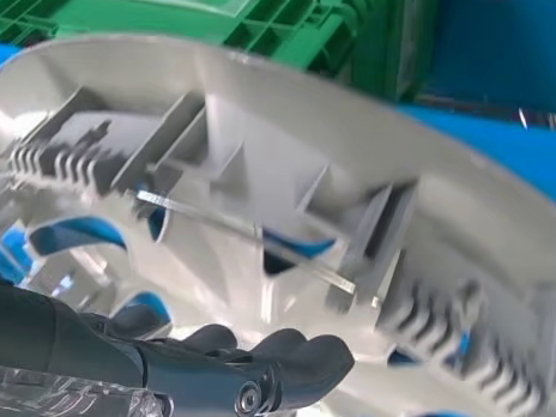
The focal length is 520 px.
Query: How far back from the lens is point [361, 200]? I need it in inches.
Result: 7.0 in
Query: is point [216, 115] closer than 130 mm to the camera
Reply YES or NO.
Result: NO
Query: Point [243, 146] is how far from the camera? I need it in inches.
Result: 7.0 in
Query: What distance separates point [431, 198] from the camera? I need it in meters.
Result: 0.174 m
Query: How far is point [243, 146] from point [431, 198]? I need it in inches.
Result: 2.5 in
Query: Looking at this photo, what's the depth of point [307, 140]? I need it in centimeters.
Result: 17.6 cm
